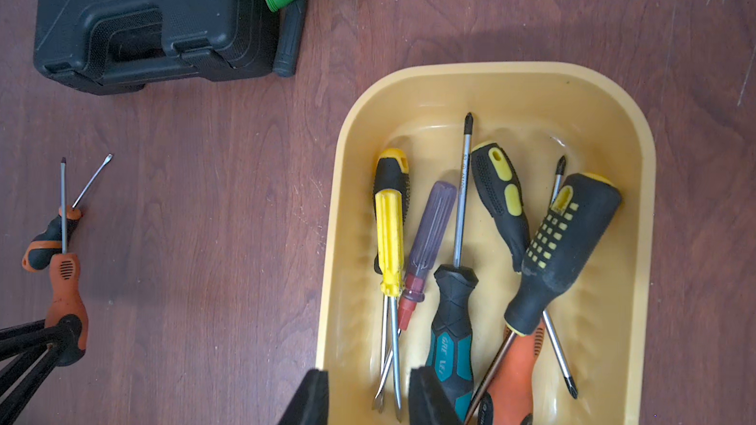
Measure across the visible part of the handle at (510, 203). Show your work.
Real span: about 2.2 cm
Edges: (489, 212), (522, 199)
Span in pixels = sqrt((522 - 489)^2 + (212 - 199)^2) = 35 px
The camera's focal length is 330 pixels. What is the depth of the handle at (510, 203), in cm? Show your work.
Distance from the camera = focal length * real span / span in pixels = 330 * 2.2 / 35 = 20.7 cm
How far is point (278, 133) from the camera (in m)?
0.293
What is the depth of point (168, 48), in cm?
25.6
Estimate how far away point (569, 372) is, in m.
0.203
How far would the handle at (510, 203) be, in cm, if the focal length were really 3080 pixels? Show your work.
Distance from the camera = focal length * real span / span in pixels = 3080 * 2.2 / 35 = 193.6 cm
